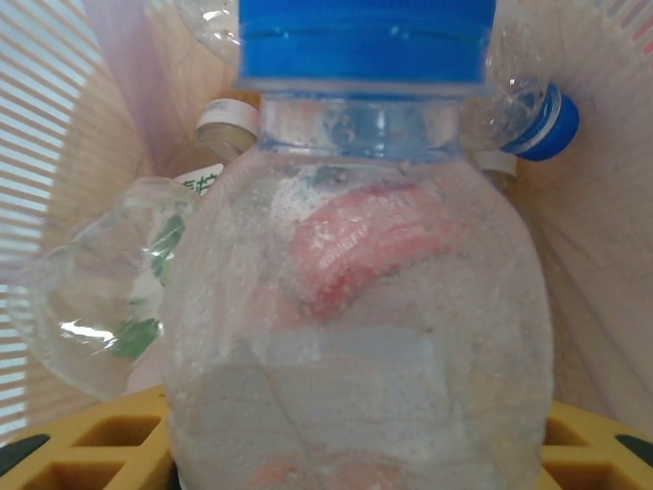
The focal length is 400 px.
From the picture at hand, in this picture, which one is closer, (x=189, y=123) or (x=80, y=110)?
(x=80, y=110)

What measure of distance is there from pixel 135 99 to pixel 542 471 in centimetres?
20.5

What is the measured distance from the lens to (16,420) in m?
0.14

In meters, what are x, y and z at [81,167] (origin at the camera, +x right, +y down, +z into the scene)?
(-0.106, -0.033, 0.172)

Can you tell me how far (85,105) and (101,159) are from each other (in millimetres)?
24

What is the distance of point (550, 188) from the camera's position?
203 mm

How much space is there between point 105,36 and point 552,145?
191mm

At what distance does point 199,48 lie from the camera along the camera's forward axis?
197mm

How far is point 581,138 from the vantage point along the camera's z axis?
17.6cm

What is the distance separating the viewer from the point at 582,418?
68mm

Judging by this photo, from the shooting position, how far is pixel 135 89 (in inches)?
7.27

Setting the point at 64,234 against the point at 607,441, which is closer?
the point at 607,441

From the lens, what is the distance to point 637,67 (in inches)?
5.52

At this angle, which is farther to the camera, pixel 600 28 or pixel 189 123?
pixel 189 123

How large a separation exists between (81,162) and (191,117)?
0.07 m

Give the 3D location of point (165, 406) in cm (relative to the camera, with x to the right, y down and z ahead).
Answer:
(-2.9, 2.9, 7.2)

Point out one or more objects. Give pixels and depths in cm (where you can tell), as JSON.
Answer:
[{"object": "blue cap", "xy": [365, 43]}, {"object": "bin", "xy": [61, 121], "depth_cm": 15.9}]

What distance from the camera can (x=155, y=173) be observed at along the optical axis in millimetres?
215
